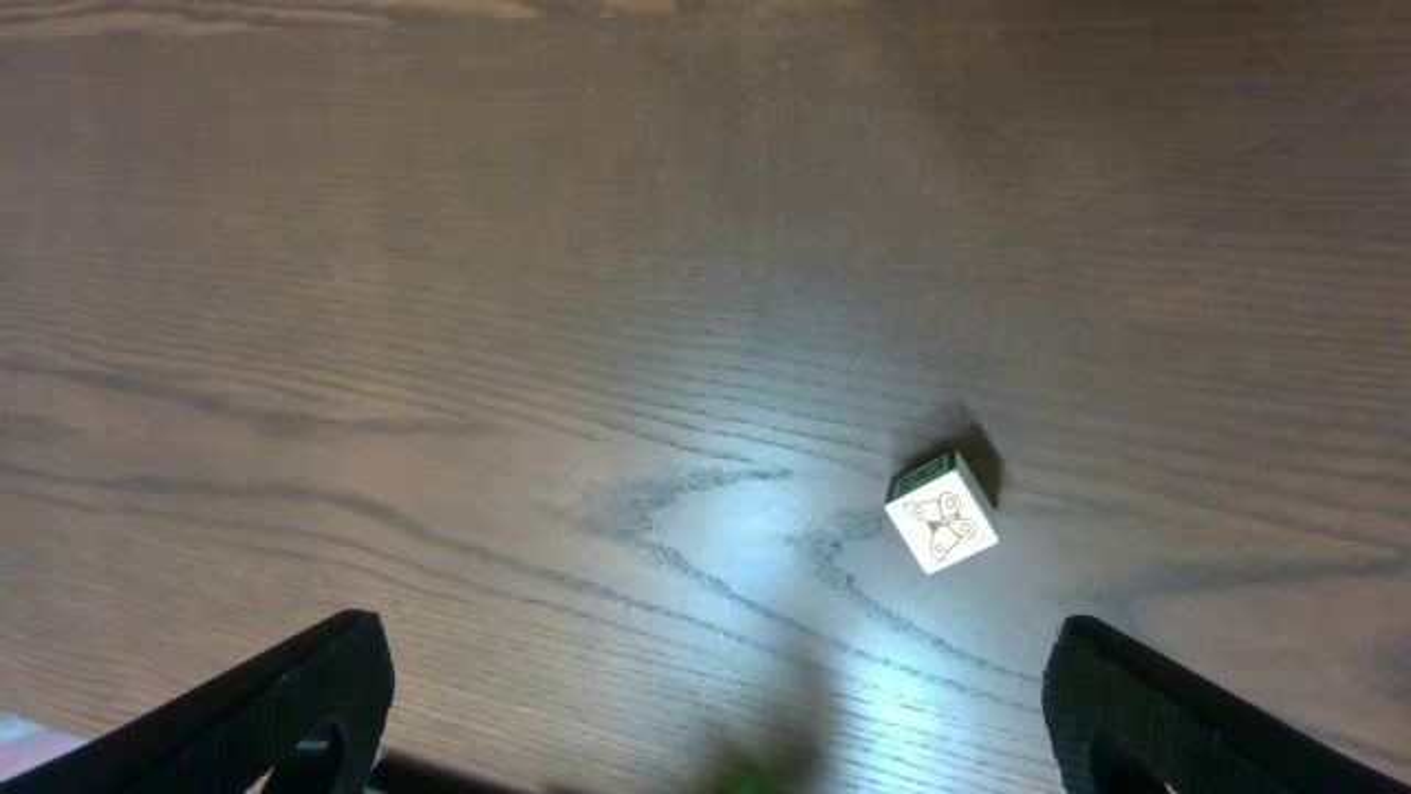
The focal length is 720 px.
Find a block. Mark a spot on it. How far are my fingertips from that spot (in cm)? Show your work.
Where the fingertips would meet: pixel (704, 651), depth ≈ 9.5 cm
Block: pixel (938, 506), depth ≈ 25.7 cm
Ahead = object depth − fingertip depth = 25.7 − 9.5 = 16.2 cm
Right of the fingertips ≈ 8.2 cm
Down from the fingertips ≈ 0.5 cm
Distance = √(ahead² + right² + down²) = √(16.2² + 8.2² + 0.5²) = 18.2 cm
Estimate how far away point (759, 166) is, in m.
0.28
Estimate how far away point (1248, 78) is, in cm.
23.1
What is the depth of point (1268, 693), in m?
0.26
